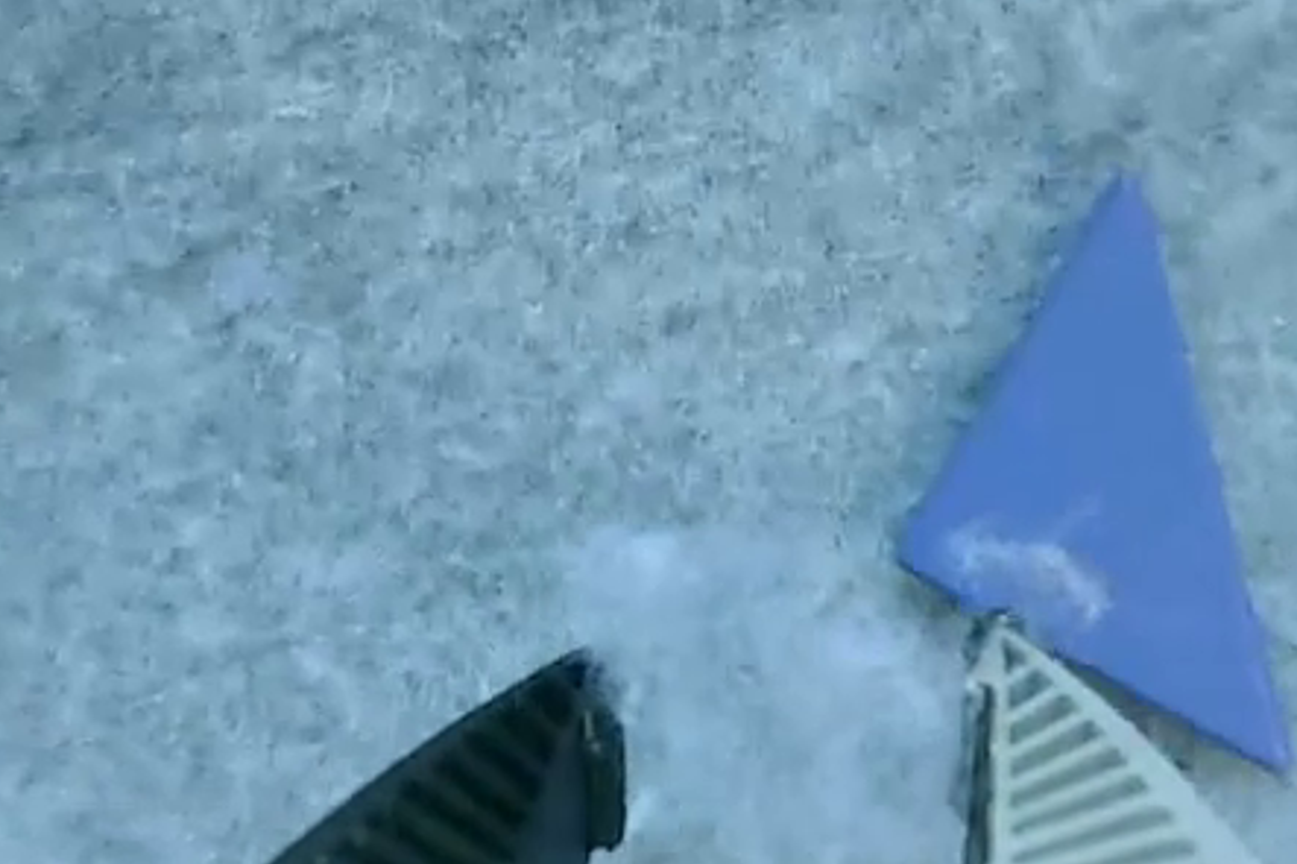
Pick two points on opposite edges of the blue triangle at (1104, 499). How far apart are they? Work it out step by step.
Actual size: about 3.5 cm
Endpoints: (896, 554), (1219, 470)
Size in the image = sqrt((1219 - 896)^2 + (554 - 470)^2) = 334 px
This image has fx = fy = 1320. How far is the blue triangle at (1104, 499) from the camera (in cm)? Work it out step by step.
Depth = focal length * actual size / size in the image = 1320 * 3.5 / 334 = 13.8 cm
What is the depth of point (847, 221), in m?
0.147
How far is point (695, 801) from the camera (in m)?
0.160
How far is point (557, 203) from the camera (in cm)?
15.2
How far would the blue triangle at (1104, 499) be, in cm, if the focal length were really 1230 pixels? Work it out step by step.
Depth = focal length * actual size / size in the image = 1230 * 3.5 / 334 = 12.9 cm
